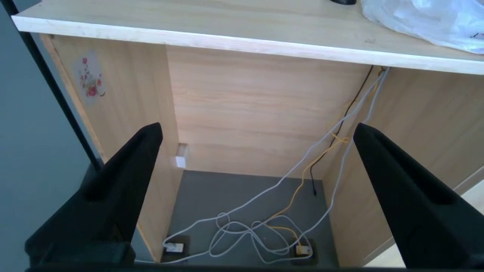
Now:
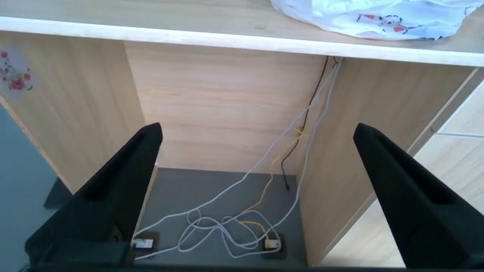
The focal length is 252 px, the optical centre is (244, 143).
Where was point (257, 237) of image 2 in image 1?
[288, 243]
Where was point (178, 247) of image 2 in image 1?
[209, 252]
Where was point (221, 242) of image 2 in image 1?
[252, 248]
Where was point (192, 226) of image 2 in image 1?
[222, 230]
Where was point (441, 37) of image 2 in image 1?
out of view
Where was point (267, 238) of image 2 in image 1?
[299, 244]
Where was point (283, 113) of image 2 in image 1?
[318, 119]
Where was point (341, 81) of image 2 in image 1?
[387, 88]
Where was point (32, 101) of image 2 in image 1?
[102, 108]
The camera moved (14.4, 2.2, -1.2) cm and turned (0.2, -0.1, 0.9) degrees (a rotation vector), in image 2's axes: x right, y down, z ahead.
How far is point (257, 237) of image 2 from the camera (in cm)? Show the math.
In image 1: (288, 243)
Lens distortion: small
Corrected for the turn = (288, 243) rotated by (-0.2, 0.1, -0.9) degrees = (290, 243)
Disparity in x = 290 − 257 = 33 px
Pixels from centre = 290 − 244 = 46 px
Depth = (focal length × move right − pixels from centre × move ahead) / disparity = (252 × 14.4 − 46 × (-1.2)) / 33 = (3628.8 − (-55.2)) / 33 = 3684 / 33 = 111.6 cm
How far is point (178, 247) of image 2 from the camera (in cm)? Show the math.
In image 1: (209, 252)
Lens distortion: small
Corrected for the turn = (209, 252) rotated by (-0.2, 0.1, -0.9) degrees = (211, 254)
Disparity in x = 211 − 178 = 33 px
Pixels from centre = 211 − 244 = -33 px
Depth = (focal length × move right − pixels from centre × move ahead) / disparity = (252 × 14.4 − (-33) × (-1.2)) / 33 = (3628.8 − 39.6) / 33 = 3589.2 / 33 = 108.8 cm
